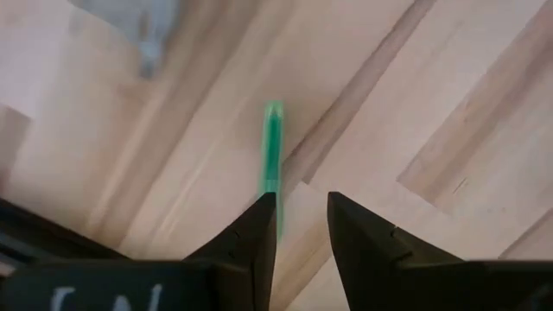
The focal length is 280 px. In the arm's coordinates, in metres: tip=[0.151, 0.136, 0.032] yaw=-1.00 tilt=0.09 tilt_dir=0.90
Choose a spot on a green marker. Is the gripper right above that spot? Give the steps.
Green marker: at (273, 124)
Where the gripper would land: (299, 167)
Gap right in the image ≈ -0.015 m
Gap up in the image ≈ 0.025 m
Image right, in the arm's axes = (cos(yaw), sin(yaw)) = (cos(-1.00), sin(-1.00)) = (0.540, -0.841)
Image up, in the arm's axes = (-sin(yaw), cos(yaw)) = (0.841, 0.540)
Move = gap right × image right + gap up × image up = -0.015 × (0.540, -0.841) + 0.025 × (0.841, 0.540) = (0.013, 0.026) m
Target = tip + move = (0.151, 0.136) + (0.013, 0.026) = (0.164, 0.162) m
Length of the move = √(0.013² + 0.026²) = 0.029 m
Lined up (within 0.02 m)? 0.029 ≥ 0.02, so no
